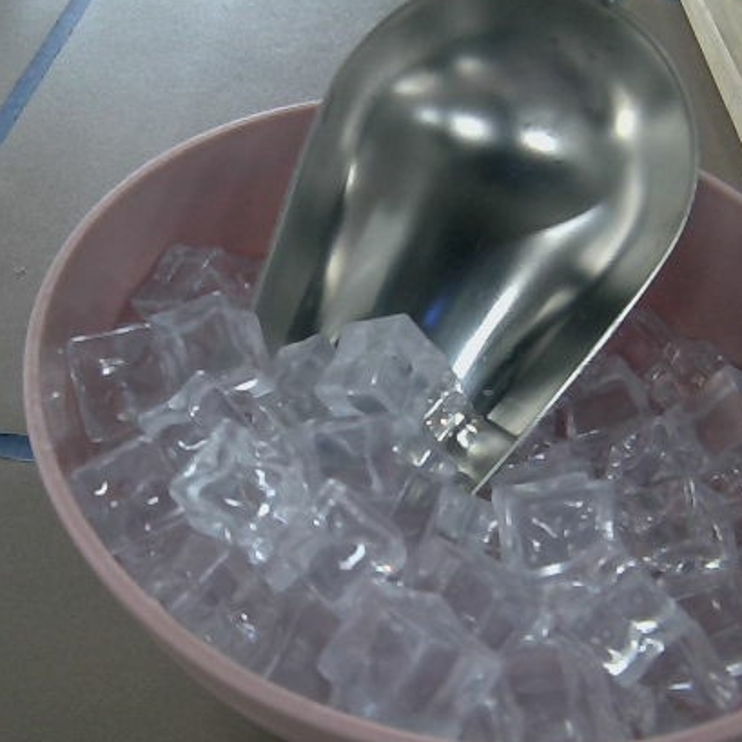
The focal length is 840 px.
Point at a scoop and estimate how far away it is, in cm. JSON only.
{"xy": [494, 185], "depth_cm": 21.4}
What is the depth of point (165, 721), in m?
0.231
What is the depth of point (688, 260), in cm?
25.1
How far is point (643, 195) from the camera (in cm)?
21.4
